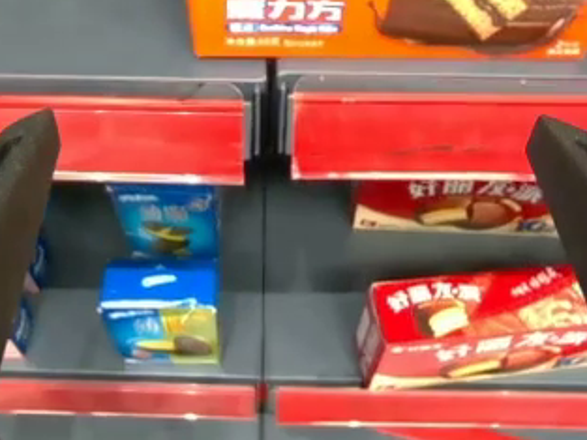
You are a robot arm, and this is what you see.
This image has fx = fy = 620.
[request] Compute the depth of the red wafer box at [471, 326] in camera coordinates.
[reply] About 525 millimeters
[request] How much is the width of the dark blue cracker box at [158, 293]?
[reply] About 100 millimeters
